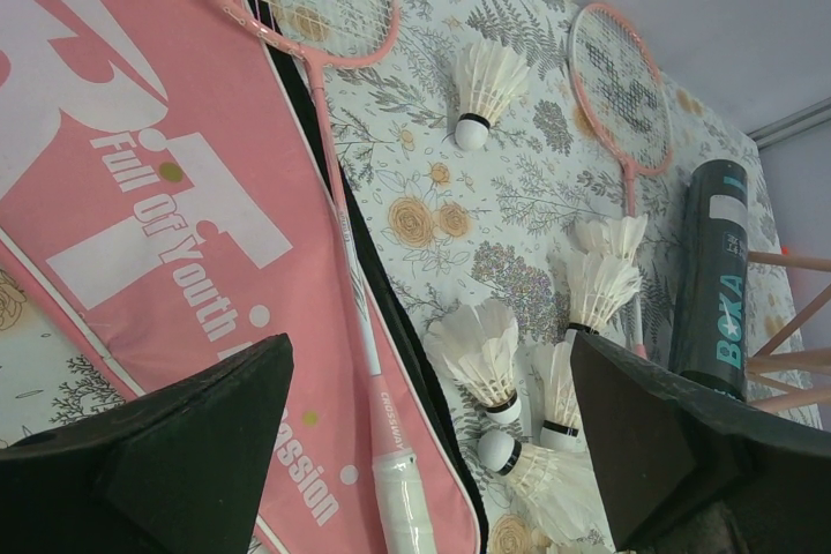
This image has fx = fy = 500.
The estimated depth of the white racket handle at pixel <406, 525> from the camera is 10.2 inches.
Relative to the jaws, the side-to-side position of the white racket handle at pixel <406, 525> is 0.6 inches left.
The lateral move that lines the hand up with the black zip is 0.4 inches left.
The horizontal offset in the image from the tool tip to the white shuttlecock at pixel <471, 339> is 0.9 inches right.
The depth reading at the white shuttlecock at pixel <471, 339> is 12.2 inches.
